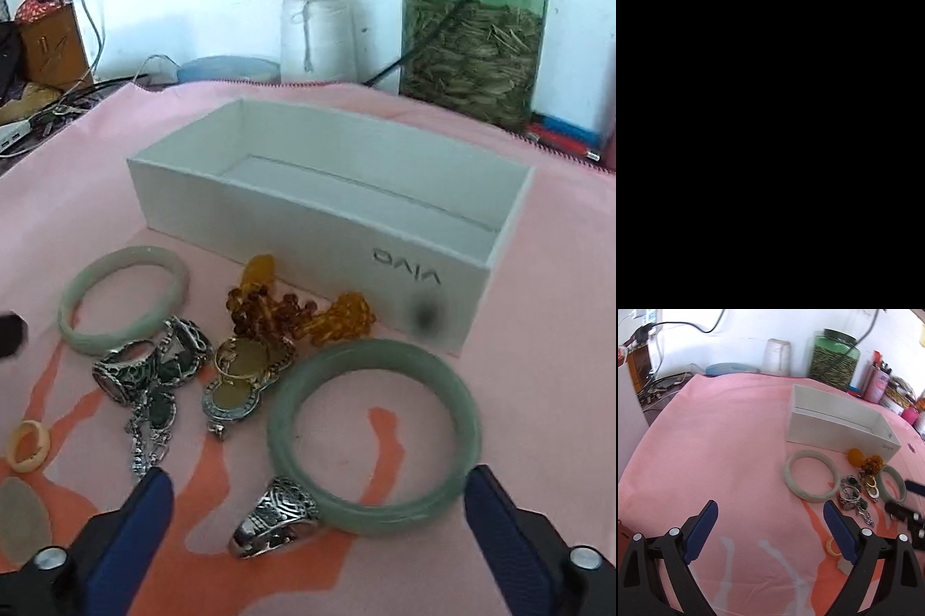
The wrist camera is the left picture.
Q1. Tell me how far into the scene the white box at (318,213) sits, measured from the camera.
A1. Approx. 153 mm

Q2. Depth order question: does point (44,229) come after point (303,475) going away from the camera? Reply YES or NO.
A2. YES

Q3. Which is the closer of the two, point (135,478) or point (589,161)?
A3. Point (135,478)

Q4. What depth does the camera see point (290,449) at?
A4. Approx. 127 mm

